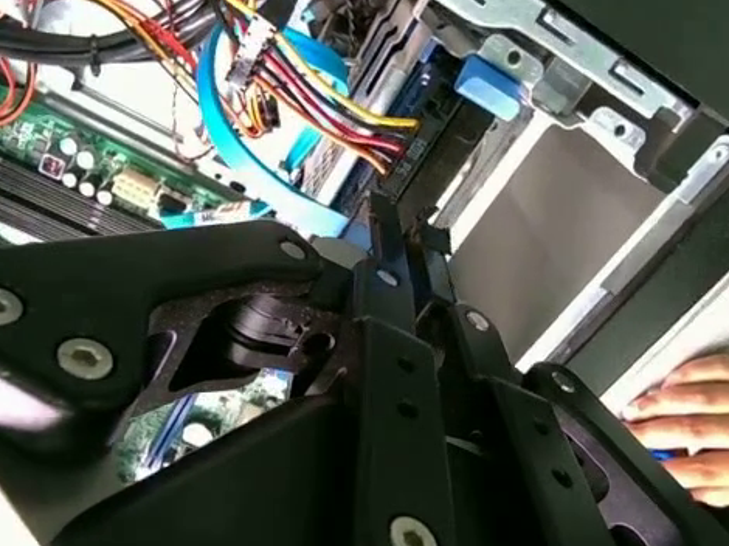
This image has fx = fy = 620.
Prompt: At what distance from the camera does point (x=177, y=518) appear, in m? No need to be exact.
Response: 0.06 m

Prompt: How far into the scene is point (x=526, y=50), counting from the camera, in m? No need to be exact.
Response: 0.15 m

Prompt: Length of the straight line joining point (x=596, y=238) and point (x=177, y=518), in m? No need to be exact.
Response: 0.18 m

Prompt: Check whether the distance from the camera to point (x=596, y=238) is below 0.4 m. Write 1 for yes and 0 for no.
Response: 1

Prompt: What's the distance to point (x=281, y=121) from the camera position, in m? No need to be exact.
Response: 0.30 m

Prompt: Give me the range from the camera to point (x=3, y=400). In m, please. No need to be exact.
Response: 0.06 m

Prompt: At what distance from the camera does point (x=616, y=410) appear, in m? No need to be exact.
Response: 0.43 m

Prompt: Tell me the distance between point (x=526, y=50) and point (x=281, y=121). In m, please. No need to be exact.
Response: 0.17 m

